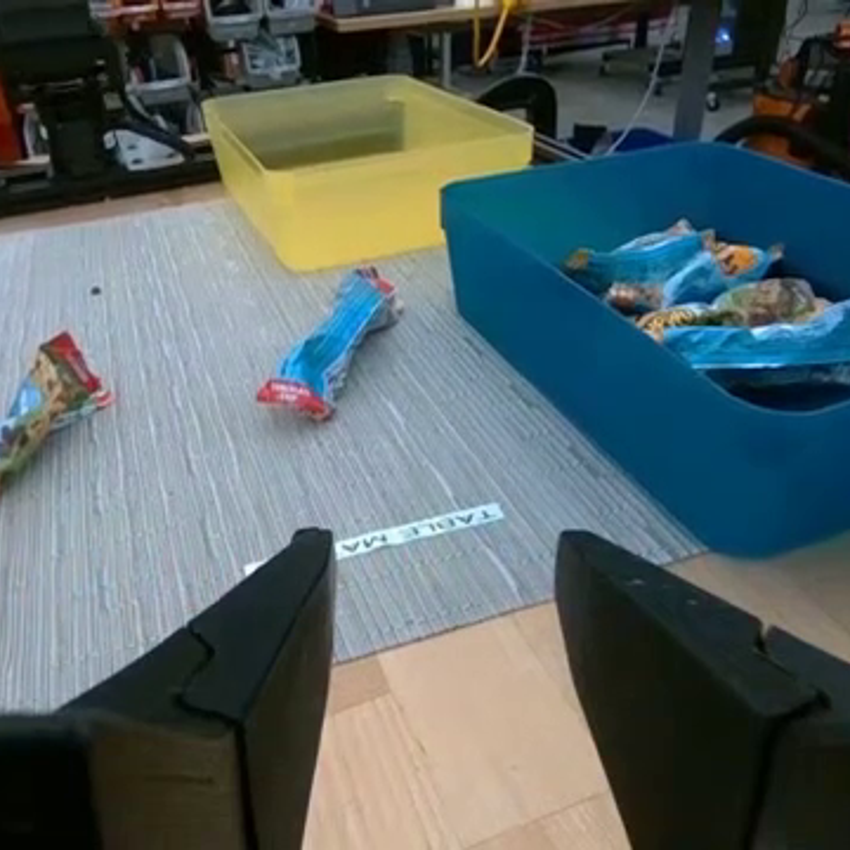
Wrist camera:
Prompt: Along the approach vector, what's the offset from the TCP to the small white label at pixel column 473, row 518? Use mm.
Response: About 168 millimeters along the axis.

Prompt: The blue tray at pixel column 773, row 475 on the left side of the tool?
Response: no

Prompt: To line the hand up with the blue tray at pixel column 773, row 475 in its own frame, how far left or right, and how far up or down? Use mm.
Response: It's 114 millimeters right and 42 millimeters down in the gripper's frame.

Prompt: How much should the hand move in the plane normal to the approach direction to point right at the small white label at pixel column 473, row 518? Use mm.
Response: You'd move 27 millimeters right and 79 millimeters down.

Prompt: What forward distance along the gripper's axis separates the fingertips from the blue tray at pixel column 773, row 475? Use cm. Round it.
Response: Around 12 centimeters forward.

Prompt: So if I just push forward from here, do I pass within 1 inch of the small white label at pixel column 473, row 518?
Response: no

